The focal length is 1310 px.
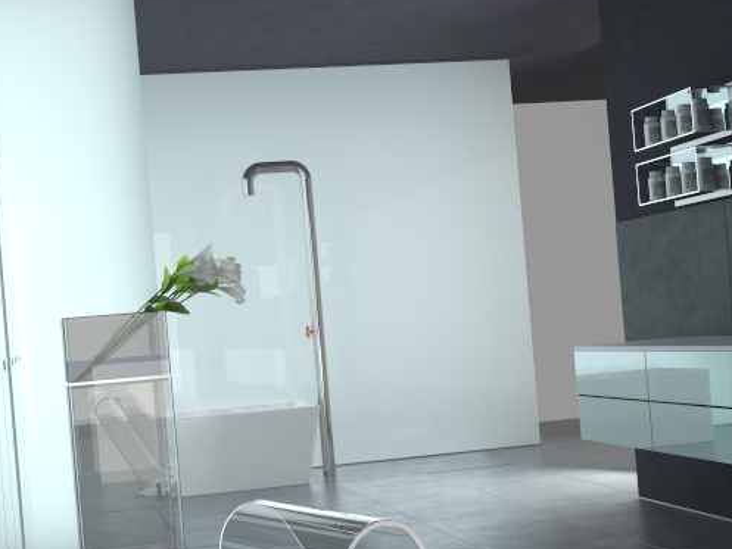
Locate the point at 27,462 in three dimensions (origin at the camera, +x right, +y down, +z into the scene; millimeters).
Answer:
(-1788, 994, 6776)

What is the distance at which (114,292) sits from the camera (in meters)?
8.07

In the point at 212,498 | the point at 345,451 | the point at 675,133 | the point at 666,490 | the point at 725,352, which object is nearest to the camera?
the point at 725,352

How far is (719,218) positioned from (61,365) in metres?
4.01

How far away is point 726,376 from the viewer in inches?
243

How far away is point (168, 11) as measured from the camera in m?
9.85

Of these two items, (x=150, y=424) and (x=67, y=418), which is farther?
(x=67, y=418)

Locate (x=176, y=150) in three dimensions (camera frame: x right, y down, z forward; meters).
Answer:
(-1.76, -1.14, 12.06)

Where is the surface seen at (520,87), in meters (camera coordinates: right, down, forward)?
(1.71, -2.07, 14.70)

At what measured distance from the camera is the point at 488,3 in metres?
10.6

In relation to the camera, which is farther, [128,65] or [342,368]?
[342,368]

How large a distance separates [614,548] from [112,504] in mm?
2777

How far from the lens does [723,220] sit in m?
7.54

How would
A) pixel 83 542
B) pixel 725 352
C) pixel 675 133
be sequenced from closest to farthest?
1. pixel 725 352
2. pixel 83 542
3. pixel 675 133

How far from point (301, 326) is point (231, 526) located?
8828 millimetres

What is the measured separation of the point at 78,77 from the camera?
8.10 metres

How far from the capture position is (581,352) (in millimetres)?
7779

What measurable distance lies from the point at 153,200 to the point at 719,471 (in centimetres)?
611

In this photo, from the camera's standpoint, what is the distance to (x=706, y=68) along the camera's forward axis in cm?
766

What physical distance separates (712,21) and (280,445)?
5.18 meters

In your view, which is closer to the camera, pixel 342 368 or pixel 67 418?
pixel 67 418

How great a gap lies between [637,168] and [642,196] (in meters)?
0.17

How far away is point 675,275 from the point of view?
8.13 meters
